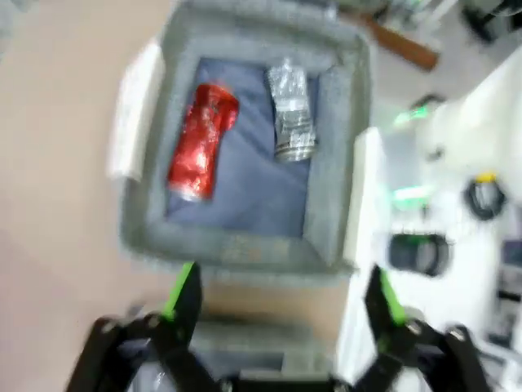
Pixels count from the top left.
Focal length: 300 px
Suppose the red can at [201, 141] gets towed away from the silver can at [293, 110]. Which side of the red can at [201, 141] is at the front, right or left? Left
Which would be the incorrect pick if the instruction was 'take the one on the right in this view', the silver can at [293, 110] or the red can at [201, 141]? The red can
